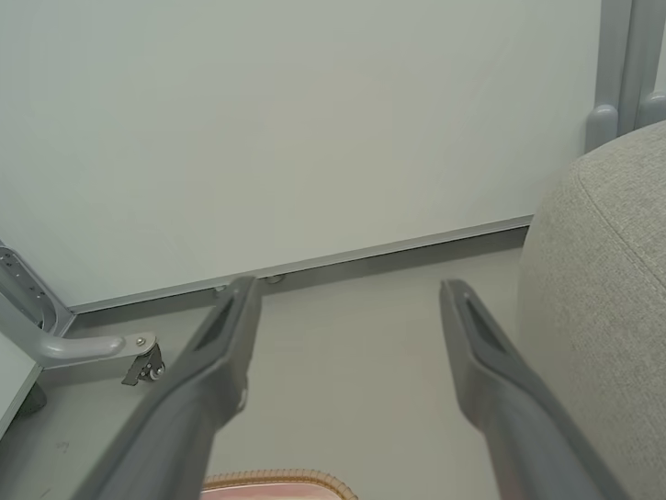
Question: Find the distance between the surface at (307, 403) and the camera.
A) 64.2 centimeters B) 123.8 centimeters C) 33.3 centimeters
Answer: A) 64.2 centimeters

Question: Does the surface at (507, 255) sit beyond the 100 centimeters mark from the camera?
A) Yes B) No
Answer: B) No

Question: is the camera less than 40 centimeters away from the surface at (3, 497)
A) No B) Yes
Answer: A) No

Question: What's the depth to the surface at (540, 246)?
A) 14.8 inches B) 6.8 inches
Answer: A) 14.8 inches

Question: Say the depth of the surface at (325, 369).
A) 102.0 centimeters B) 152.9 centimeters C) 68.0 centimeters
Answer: C) 68.0 centimeters

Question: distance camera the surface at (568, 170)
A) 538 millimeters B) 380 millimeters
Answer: B) 380 millimeters

